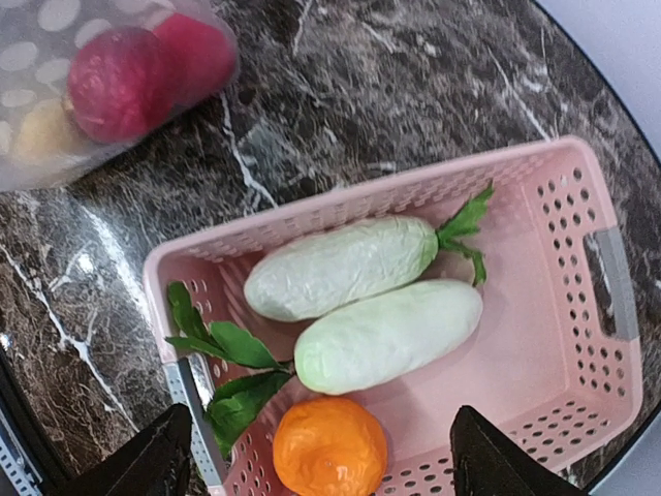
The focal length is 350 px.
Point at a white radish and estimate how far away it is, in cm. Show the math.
Position in the image: (379, 338)
Opposite edges: (376, 296), (402, 374)
Span in the image = √((402 - 376)² + (374 - 296)²) = 82 px
Physical span ≈ 5.2 cm
Depth = focal length · physical span / span in the image = 350 · 5.2 / 82 = 22.2 cm
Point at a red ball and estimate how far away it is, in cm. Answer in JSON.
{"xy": [122, 74], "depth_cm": 15.7}
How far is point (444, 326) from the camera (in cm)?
20.8
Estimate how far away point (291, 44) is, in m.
0.28
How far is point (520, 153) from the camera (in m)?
0.18
